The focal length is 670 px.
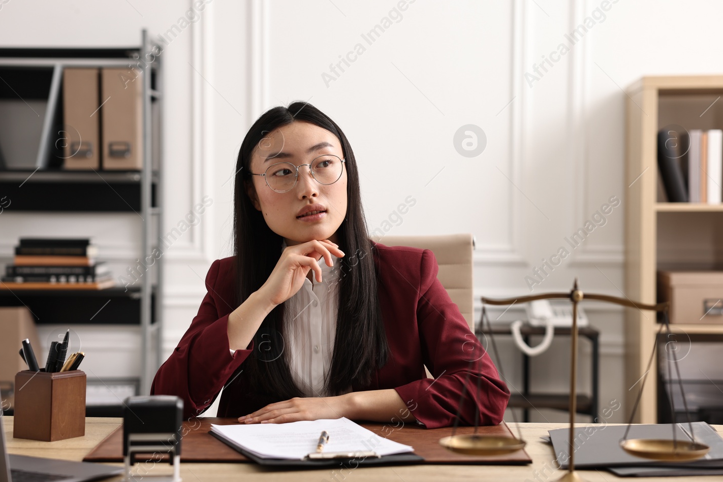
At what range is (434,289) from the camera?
4.96 feet

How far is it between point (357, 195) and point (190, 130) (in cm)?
177

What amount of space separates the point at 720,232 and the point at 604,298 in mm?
2358

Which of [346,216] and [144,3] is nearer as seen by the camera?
[346,216]

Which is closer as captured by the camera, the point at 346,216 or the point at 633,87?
the point at 346,216

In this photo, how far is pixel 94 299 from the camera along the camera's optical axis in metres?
3.09

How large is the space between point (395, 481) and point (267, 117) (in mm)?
861

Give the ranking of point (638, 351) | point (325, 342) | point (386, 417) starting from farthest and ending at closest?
point (638, 351) > point (325, 342) > point (386, 417)

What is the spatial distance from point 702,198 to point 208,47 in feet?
7.21

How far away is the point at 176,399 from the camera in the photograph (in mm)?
927

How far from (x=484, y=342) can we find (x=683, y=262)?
0.96 m

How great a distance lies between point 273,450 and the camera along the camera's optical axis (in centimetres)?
98

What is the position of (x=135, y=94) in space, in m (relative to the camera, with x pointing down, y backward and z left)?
(-0.62, -2.86, 0.96)

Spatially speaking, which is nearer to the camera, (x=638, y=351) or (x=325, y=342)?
(x=325, y=342)

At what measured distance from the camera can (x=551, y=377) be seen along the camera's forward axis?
9.71 ft

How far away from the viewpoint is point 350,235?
1.51 m

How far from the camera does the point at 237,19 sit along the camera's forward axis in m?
3.06

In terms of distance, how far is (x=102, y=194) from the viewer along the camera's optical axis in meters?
3.07

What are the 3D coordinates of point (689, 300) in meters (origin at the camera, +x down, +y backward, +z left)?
(0.23, -2.60, -1.27)

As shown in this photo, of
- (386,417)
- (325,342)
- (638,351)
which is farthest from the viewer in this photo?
(638,351)

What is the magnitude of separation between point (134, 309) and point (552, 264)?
6.21ft

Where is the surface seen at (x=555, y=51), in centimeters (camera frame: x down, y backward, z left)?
(-83, -295, -85)

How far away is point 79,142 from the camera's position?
287 centimetres
